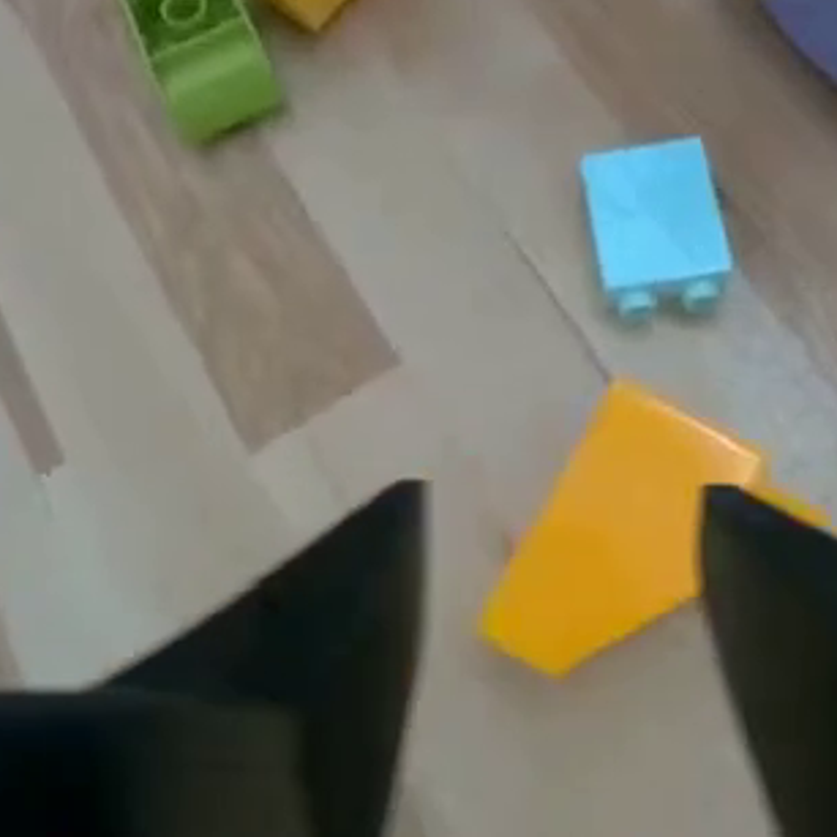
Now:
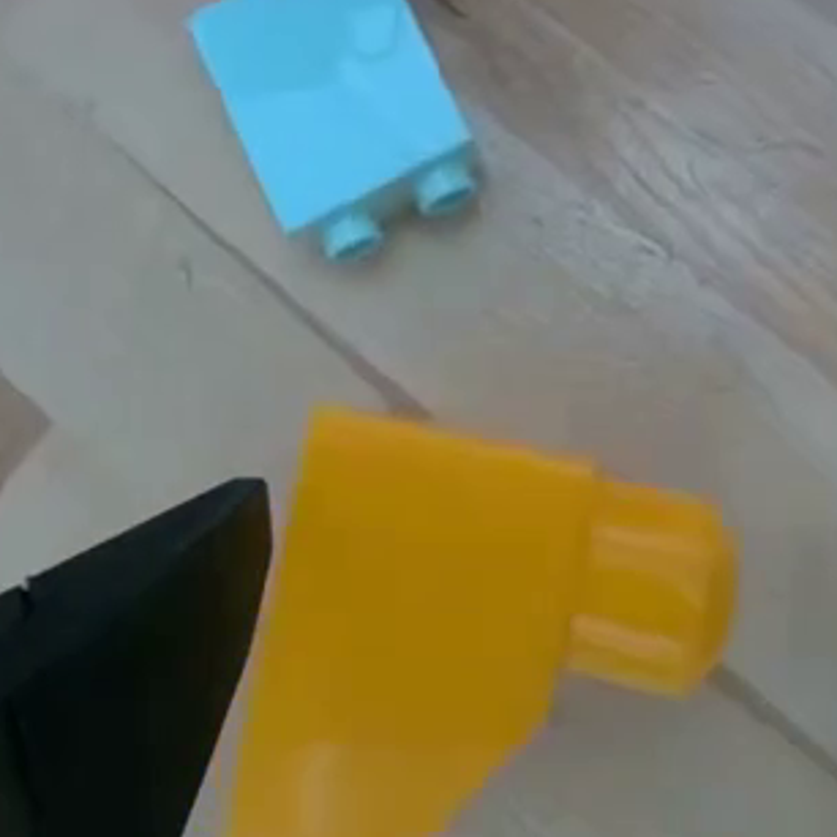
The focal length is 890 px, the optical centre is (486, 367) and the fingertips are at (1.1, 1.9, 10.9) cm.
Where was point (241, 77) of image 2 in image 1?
[604, 196]
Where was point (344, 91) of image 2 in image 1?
[664, 222]
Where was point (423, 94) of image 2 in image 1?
[710, 238]
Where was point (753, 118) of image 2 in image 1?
out of view
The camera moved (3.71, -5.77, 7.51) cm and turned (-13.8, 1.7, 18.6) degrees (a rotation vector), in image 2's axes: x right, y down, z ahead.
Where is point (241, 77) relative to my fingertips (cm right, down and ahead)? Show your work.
Match in image 1: (604, 196)
Lens distortion: small
Corrected for the turn = (604, 196) rotated by (13.8, -1.7, -18.6) degrees = (484, -65)
Disparity in x = 484 - 241 = 243 px
Pixels from centre = 484 - 486 = -2 px
Depth = (focal length * move right - pixels from centre * move ahead) / disparity = (890 * 3.71 - (-2) * 7.51) / 243 = (3301.9 - (-15.02)) / 243 = 3316.92 / 243 = 13.6 cm
Right of the camera = (x - centre x) * depth / focal length = (241 - 486) * 13.6 / 890 = -3.7 cm
Down from the camera = (y - centre y) * depth / focal length = (77 - 367) * 13.6 / 890 = -4.4 cm
From the fingertips = (right, down, depth) - fingertips = (-3.7, -4.4, 13.6) - (1.1, 1.9, 10.9) = (-4.8, -6.3, 2.7) cm
Is that point where the fingertips would close? no
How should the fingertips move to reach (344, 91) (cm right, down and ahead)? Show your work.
Match in image 1: (664, 222)
Lens distortion: small
Corrected for the turn = (664, 222) rotated by (13.8, -1.7, -18.6) degrees = (554, -57)
Disparity in x = 554 - 344 = 210 px
Pixels from centre = 554 - 486 = 68 px
Depth = (focal length * move right - pixels from centre * move ahead) / disparity = (890 * 3.71 - 68 * 7.51) / 210 = (3301.9 - 510.68) / 210 = 2791.22 / 210 = 13.3 cm
Right of the camera = (x - centre x) * depth / focal length = (344 - 486) * 13.3 / 890 = -2.1 cm
Down from the camera = (y - centre y) * depth / focal length = (91 - 367) * 13.3 / 890 = -4.1 cm
From the fingertips = (right, down, depth) - fingertips = (-2.1, -4.1, 13.3) - (1.1, 1.9, 10.9) = (-3.2, -6.0, 2.4) cm
Is that point where the fingertips would close? no
